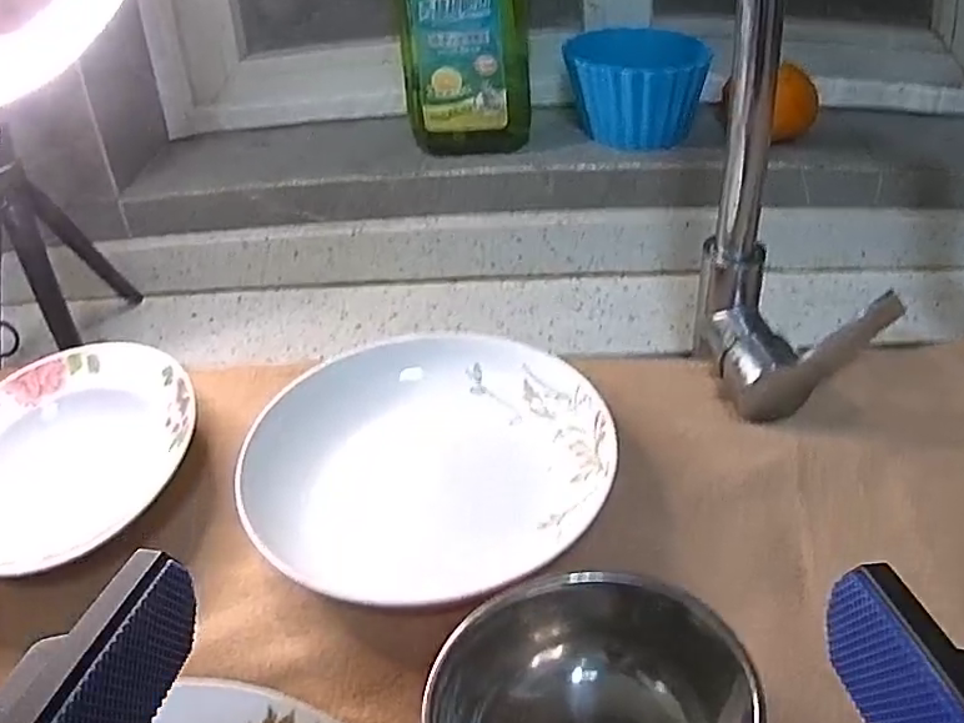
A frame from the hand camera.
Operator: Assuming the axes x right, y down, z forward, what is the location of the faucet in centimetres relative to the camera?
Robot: (12.3, -12.1, 33.7)
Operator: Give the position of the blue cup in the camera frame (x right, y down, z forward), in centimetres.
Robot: (9.0, -17.7, 50.3)
